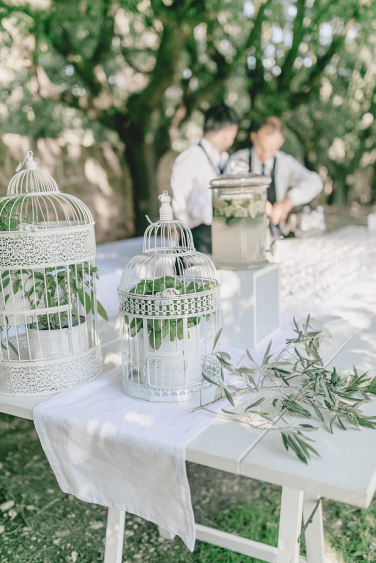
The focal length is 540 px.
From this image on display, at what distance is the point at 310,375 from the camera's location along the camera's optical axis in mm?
1160

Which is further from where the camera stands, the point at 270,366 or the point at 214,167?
the point at 214,167

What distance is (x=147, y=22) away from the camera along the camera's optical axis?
12.6 ft

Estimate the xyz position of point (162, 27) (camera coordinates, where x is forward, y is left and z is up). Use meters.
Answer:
(3.83, 0.18, 1.81)

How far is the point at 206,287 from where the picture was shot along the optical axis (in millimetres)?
1214

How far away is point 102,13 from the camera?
3680mm

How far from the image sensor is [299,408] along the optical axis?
3.49 feet

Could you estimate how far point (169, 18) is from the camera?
11.0 feet

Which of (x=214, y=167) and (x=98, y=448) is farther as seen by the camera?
(x=214, y=167)

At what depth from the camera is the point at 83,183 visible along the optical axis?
402 cm

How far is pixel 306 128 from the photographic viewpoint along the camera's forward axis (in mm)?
6676

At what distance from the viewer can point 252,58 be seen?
489cm

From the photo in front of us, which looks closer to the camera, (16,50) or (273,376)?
(273,376)

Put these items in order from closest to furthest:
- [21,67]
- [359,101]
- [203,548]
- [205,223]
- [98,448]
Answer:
1. [98,448]
2. [203,548]
3. [205,223]
4. [21,67]
5. [359,101]

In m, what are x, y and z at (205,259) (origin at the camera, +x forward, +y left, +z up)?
(1.29, -0.04, 0.05)

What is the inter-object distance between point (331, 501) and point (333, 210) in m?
5.38

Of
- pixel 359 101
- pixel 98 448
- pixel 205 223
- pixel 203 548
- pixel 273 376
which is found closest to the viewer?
pixel 98 448

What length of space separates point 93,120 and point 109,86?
314 mm

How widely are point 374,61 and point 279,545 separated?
6.30m

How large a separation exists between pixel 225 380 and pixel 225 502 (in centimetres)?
101

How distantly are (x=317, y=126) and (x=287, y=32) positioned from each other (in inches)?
72.4

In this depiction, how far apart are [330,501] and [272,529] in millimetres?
308

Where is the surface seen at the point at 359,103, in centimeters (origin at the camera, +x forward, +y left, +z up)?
(682, -217, 227)
